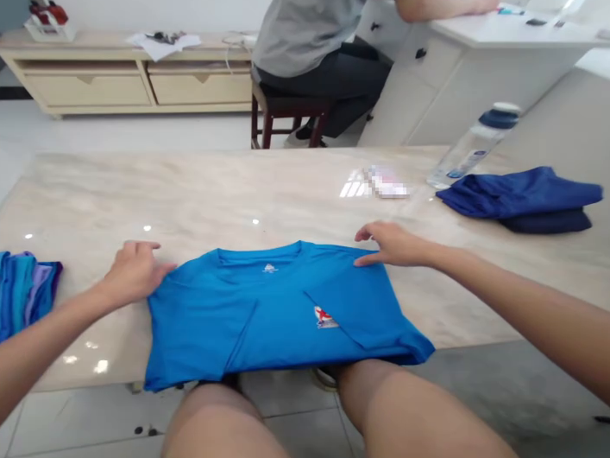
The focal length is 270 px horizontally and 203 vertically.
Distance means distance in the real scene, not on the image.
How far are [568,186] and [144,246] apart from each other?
0.863m

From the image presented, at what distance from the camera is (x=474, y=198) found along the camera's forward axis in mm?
678

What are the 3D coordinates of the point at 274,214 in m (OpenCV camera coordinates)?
(-0.073, -0.040, 0.604)

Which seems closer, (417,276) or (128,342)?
(128,342)

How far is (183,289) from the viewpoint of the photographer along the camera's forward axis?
1.346ft

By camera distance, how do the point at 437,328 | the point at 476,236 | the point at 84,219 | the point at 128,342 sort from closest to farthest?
the point at 128,342
the point at 437,328
the point at 84,219
the point at 476,236

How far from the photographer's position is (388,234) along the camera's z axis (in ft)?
1.483

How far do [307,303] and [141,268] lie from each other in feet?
0.877

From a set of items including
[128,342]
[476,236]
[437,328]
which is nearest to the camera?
[128,342]

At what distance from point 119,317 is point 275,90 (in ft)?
3.610

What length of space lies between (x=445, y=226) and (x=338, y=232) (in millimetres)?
258

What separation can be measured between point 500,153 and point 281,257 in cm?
84.3

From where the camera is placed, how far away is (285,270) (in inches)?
18.69

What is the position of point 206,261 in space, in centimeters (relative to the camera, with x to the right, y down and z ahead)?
(-17.9, 8.0, 46.0)

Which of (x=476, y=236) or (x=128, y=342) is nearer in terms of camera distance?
(x=128, y=342)

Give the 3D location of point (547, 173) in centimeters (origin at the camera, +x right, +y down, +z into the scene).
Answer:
(53.8, -15.7, 72.2)

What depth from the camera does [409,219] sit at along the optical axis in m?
0.677

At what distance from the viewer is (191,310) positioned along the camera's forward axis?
0.387 metres

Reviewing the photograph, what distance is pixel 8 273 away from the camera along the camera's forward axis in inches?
12.93

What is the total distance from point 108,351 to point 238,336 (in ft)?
0.608

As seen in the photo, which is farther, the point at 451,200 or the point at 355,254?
the point at 451,200

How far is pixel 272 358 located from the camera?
0.366 m

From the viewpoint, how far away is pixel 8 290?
31.4 cm
